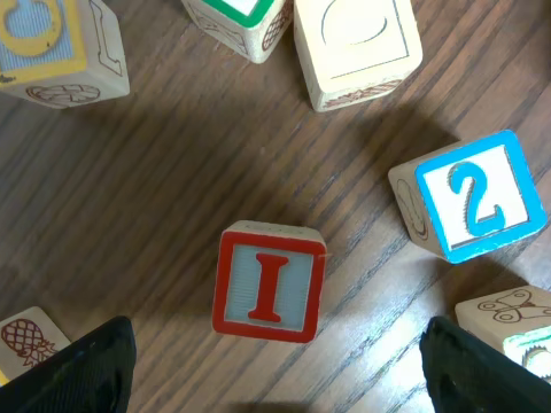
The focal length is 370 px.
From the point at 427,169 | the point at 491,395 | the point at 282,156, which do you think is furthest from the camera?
the point at 282,156

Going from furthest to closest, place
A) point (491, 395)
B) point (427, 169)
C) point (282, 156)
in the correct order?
point (282, 156) > point (427, 169) > point (491, 395)

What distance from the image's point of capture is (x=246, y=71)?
133mm

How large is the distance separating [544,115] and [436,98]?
0.04 m

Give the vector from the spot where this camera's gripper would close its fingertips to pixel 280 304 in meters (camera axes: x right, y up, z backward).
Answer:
(0.003, 0.006, -0.010)

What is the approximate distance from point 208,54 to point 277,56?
25 mm

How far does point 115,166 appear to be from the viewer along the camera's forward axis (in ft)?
0.45

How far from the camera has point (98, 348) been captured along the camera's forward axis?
0.08 m

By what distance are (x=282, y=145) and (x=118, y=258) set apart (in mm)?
74

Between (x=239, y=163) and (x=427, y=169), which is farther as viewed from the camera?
(x=239, y=163)

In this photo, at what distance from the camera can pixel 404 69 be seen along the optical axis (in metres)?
0.10

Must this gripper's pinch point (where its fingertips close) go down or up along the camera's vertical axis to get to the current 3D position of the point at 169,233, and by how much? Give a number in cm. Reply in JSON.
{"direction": "up", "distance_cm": 2.4}

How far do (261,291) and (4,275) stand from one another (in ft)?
0.34

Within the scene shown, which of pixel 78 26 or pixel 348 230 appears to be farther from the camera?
pixel 348 230

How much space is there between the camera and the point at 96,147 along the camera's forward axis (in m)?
0.14

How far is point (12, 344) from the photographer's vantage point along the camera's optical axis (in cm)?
11.9

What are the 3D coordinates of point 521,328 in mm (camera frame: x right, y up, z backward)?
(71, -35, -106)

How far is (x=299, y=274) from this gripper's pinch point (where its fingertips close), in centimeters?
1.9

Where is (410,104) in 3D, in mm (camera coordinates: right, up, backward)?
(48, 36, -132)

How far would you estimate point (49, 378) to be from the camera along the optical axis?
6.7 cm

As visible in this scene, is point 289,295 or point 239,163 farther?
point 239,163

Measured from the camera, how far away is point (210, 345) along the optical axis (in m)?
0.14

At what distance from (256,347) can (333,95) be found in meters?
0.09

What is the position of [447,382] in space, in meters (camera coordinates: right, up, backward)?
(0.036, -0.037, -0.077)

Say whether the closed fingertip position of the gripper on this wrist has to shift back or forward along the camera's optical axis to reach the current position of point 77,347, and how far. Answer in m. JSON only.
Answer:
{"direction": "back", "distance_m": 0.018}

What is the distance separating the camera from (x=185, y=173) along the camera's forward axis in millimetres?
135

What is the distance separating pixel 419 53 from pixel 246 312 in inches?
3.40
